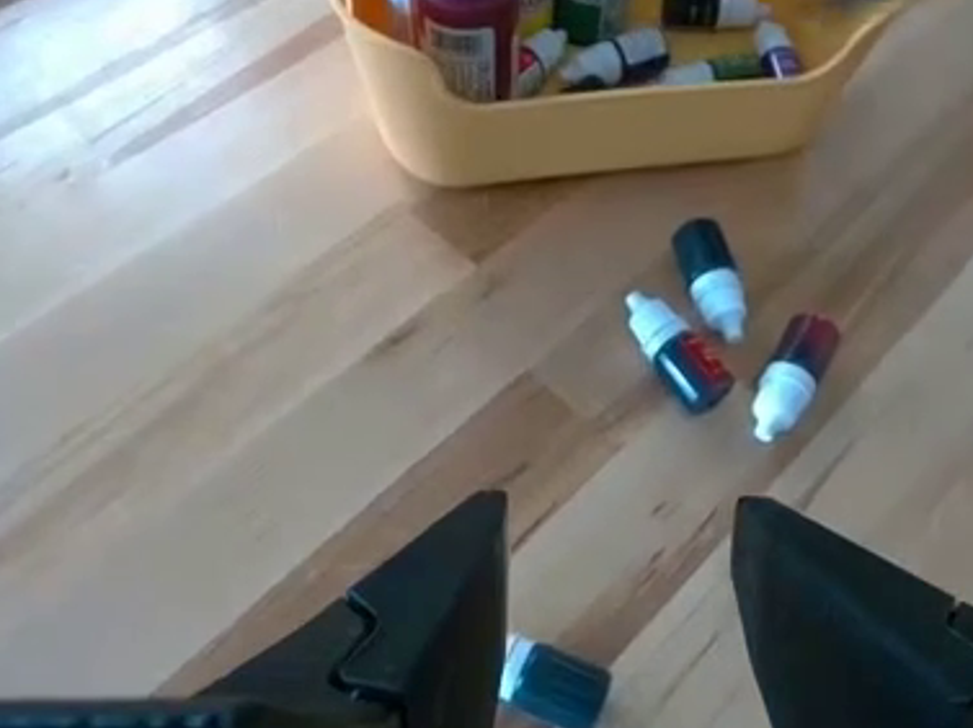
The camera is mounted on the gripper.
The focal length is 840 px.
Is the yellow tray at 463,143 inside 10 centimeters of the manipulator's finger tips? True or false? false
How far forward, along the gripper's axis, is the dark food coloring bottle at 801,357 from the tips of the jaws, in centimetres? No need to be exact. 18
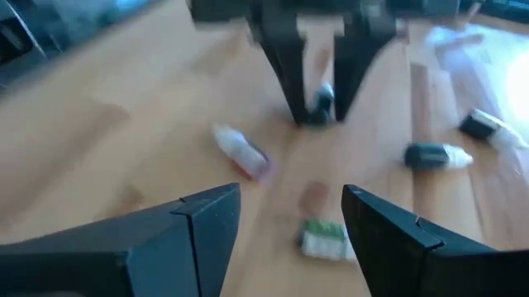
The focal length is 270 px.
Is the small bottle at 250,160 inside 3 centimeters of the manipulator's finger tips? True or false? false
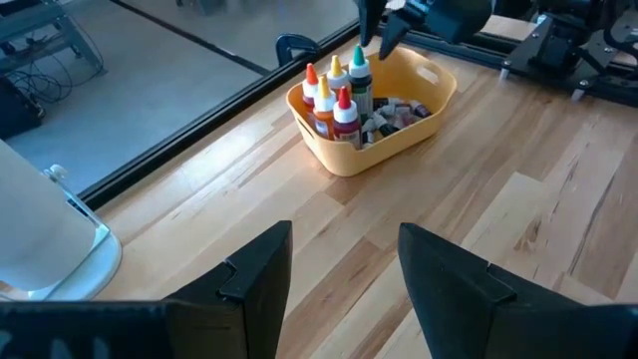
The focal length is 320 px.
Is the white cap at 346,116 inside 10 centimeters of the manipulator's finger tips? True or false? false
